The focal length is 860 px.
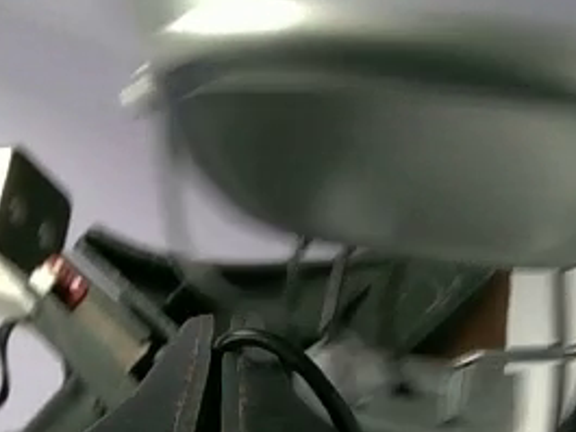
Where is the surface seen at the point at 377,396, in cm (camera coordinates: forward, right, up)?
(23.3, 2.4, -4.9)

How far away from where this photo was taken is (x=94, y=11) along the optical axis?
2.635ft

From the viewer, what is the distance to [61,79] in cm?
85.5

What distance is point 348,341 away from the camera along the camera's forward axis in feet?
0.783

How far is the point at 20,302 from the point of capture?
0.858 feet

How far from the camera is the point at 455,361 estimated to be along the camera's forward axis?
24.4 cm

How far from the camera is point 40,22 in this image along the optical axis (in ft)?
2.767

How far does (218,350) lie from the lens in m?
0.126

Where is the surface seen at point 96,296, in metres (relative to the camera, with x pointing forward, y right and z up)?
(0.252, -0.057, -0.024)

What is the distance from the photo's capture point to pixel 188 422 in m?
0.096

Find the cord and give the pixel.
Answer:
[309,365]
